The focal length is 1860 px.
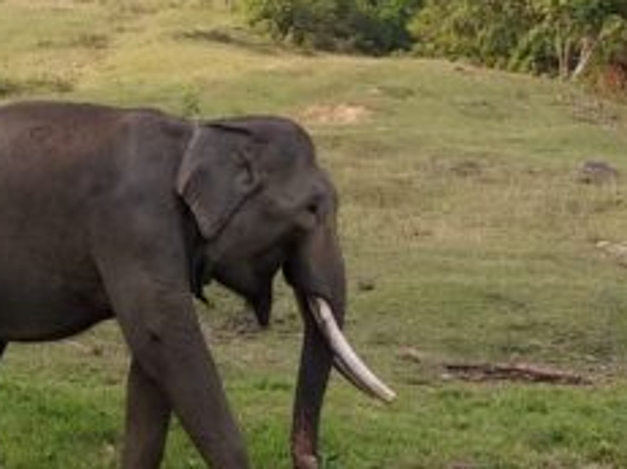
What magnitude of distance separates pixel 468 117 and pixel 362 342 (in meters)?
15.2

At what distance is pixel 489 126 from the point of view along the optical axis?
28849 millimetres

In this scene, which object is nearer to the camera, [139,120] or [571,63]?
[139,120]

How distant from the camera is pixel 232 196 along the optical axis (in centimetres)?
907

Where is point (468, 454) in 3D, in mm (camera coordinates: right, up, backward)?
(859, -1226, -10462)

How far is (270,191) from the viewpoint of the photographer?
9237 millimetres

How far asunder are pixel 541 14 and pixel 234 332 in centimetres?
2485

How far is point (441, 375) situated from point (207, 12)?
30829 millimetres

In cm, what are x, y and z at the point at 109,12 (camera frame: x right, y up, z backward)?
(-464, 508, -4258)

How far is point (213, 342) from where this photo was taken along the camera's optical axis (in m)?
14.2

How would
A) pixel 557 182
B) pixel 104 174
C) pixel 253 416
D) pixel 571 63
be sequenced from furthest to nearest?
pixel 571 63 → pixel 557 182 → pixel 253 416 → pixel 104 174

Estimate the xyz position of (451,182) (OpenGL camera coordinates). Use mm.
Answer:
(1726, 642, -23747)

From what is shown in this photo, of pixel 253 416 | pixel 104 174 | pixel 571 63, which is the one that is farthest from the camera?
pixel 571 63

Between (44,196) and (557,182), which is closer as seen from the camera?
(44,196)

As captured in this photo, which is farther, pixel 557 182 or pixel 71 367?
pixel 557 182

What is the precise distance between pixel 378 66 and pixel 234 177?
24.3 meters

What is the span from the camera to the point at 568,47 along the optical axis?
125 ft

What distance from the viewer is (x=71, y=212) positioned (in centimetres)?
913

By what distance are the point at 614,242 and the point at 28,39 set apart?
65.5 feet

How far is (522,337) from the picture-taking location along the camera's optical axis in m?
15.1

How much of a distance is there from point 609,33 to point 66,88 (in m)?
11.4

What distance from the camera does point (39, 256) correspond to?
30.2ft

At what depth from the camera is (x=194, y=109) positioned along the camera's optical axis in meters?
25.9
